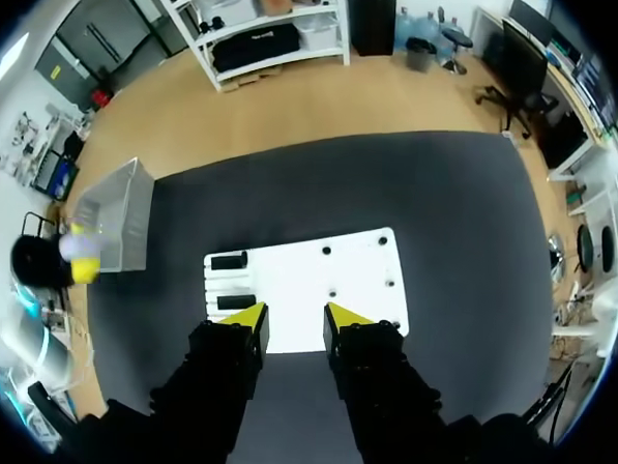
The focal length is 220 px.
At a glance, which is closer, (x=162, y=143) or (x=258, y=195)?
(x=258, y=195)

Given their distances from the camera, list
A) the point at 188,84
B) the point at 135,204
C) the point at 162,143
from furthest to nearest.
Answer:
1. the point at 188,84
2. the point at 162,143
3. the point at 135,204

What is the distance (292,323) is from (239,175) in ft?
0.871

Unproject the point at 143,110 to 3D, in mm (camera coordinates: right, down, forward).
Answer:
(-1986, -1458, 1762)

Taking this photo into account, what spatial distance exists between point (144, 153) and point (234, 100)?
0.975 metres

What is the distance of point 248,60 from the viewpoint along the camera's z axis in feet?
4.482

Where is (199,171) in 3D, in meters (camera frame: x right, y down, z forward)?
(-0.222, -0.122, 0.393)

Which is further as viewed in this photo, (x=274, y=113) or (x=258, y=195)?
(x=274, y=113)

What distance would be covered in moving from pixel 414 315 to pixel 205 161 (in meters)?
1.501

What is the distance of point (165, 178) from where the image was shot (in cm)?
40.7

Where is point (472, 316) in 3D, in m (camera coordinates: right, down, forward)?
(0.255, 0.133, 0.252)

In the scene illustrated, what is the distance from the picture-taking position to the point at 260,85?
1.489 metres

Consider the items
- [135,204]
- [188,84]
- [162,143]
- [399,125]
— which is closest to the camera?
[135,204]

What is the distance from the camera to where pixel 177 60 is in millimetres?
2032

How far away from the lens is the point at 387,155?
341mm

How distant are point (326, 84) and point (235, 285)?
1.630m

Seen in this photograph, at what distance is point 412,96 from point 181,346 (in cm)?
182.1

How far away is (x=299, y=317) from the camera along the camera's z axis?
11.41 inches

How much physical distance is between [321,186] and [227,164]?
19.0 cm

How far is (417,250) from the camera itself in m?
0.295

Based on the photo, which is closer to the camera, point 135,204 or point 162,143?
point 135,204

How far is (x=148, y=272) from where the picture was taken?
1.151ft

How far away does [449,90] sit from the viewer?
4.052 ft
